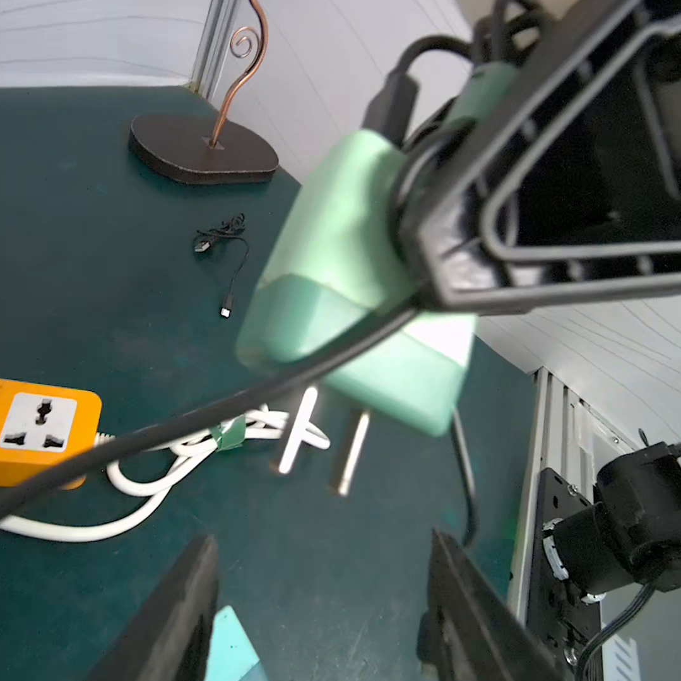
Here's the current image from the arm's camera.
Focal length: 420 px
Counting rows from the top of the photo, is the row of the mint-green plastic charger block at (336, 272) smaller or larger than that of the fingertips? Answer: smaller
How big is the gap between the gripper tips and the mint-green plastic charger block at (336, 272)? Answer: 0.062 meters
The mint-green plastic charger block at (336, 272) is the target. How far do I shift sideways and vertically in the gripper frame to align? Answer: 0.002 meters right, 0.061 meters up
